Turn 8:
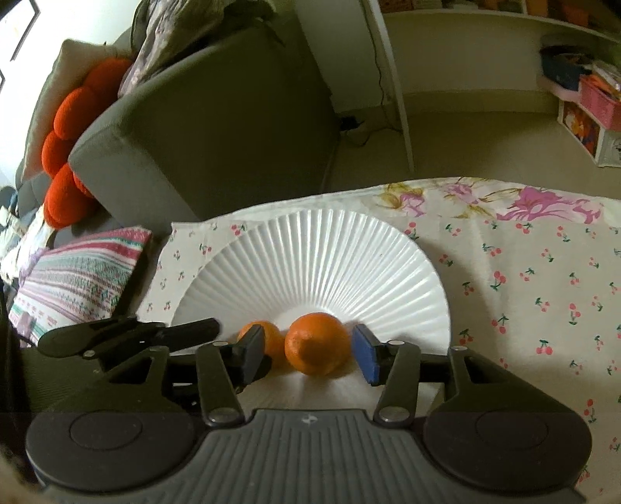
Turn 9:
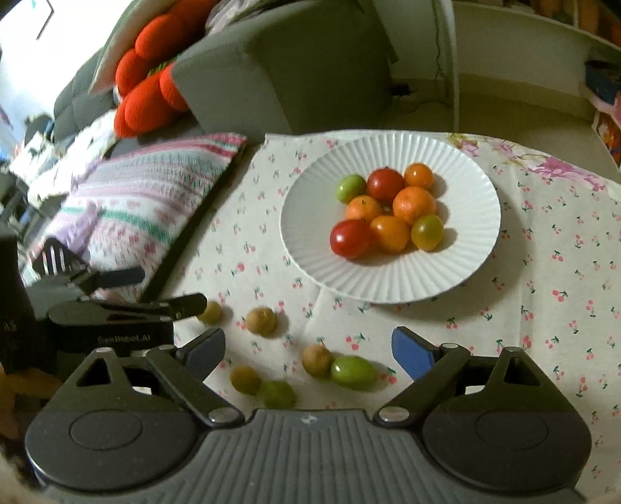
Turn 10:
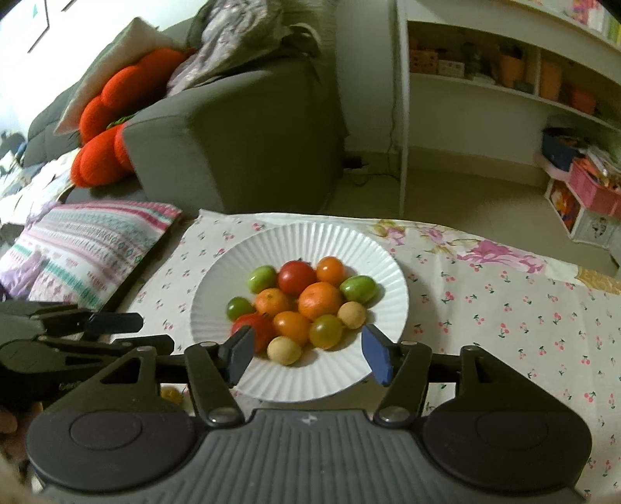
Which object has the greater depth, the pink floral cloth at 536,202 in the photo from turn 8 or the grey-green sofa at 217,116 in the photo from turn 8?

the grey-green sofa

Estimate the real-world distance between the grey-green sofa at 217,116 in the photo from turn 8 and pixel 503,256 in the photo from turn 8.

39.5 cm

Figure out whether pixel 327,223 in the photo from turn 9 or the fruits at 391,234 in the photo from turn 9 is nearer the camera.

the fruits at 391,234 in the photo from turn 9

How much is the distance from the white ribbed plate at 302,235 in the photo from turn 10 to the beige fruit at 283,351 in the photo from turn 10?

15.0 cm

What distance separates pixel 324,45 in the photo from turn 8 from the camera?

77.6 cm

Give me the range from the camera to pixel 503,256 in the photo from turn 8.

20.1 cm

